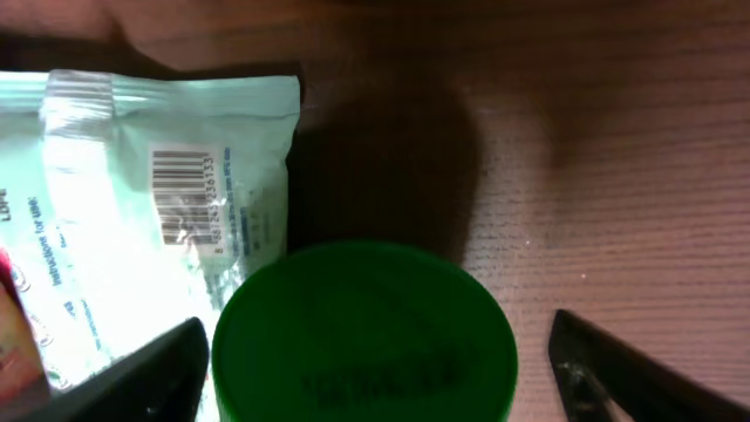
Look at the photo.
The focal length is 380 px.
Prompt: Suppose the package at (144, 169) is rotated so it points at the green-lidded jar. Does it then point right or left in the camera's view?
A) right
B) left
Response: A)

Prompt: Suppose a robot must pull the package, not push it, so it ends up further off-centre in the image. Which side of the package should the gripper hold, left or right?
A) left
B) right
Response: A)

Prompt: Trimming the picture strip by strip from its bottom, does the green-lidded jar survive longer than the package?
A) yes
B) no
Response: B)

